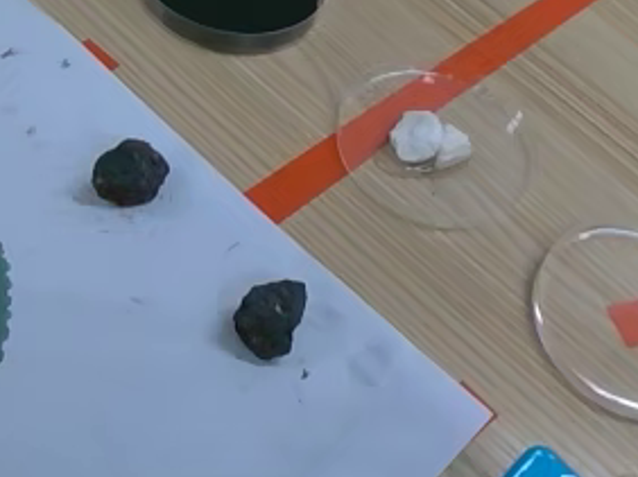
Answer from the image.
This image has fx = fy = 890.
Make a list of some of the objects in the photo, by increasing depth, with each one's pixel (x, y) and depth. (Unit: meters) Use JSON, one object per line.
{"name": "black rock", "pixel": [268, 317], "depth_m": 0.315}
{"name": "black rock", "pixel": [132, 172], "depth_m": 0.333}
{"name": "white stone", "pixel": [417, 139], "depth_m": 0.388}
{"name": "white stone", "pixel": [455, 148], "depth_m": 0.394}
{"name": "clear petri dish", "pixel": [483, 191], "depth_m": 0.399}

